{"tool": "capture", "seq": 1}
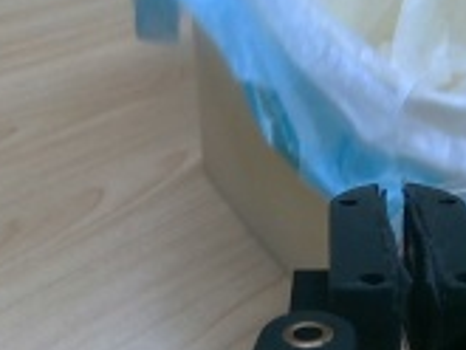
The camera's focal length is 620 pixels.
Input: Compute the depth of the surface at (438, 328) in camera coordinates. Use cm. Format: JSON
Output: {"estimate_cm": 7.6}
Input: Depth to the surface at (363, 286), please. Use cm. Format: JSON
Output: {"estimate_cm": 7.8}
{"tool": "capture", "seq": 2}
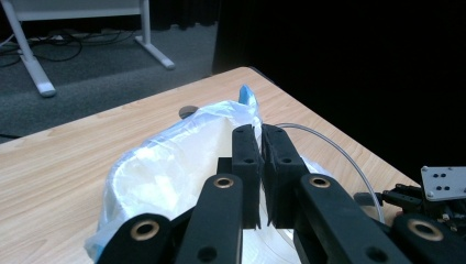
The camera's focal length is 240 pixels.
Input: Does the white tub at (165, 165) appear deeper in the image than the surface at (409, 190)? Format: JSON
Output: {"estimate": false}
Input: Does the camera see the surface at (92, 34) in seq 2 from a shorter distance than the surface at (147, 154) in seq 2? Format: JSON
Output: {"estimate": false}
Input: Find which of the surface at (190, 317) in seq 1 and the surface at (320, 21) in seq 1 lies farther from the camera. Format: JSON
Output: {"estimate": "surface at (190, 317) in seq 1"}
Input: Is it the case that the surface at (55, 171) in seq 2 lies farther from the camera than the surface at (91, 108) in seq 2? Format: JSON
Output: {"estimate": false}
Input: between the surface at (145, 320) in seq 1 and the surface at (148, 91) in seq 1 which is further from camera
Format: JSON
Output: {"estimate": "surface at (148, 91) in seq 1"}
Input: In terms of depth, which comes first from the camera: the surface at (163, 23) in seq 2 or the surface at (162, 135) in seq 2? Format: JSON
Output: {"estimate": "surface at (162, 135) in seq 2"}
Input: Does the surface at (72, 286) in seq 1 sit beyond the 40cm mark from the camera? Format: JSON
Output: {"estimate": false}
